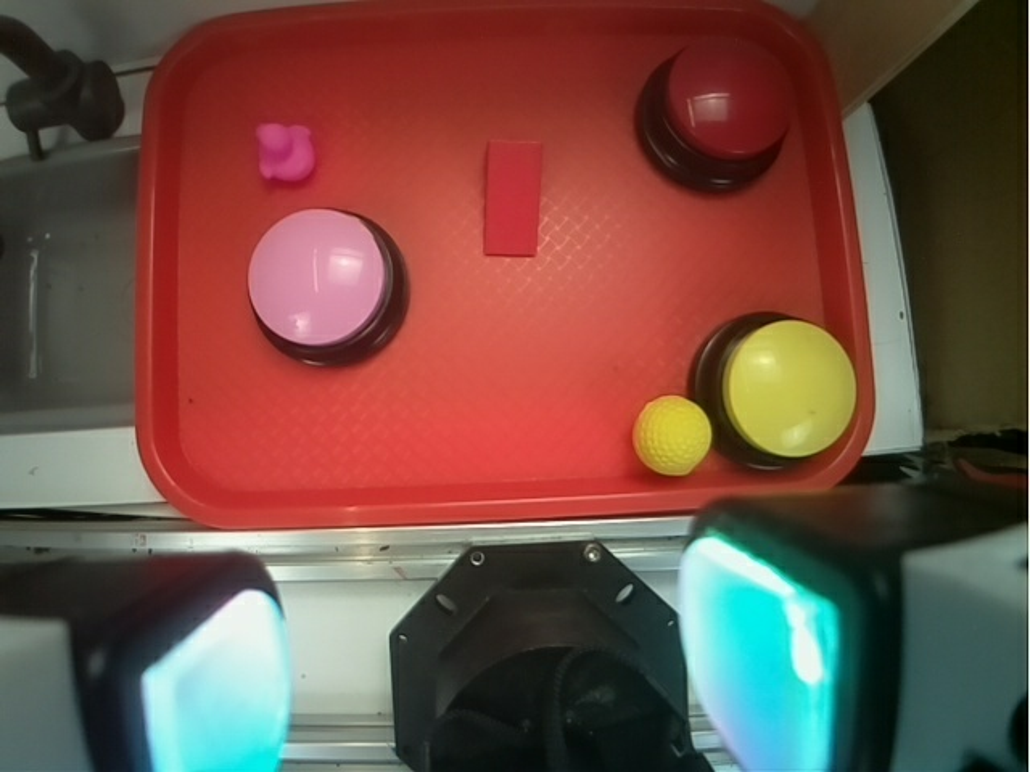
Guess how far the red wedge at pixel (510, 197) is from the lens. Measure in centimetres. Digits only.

29.3

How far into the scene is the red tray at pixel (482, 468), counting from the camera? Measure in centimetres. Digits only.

28.9

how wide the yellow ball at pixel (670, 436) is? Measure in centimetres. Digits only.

3.9

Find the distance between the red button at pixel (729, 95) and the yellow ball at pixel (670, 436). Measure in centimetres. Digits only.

18.1

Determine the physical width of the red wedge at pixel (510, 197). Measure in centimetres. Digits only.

3.0

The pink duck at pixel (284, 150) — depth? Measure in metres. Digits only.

0.282

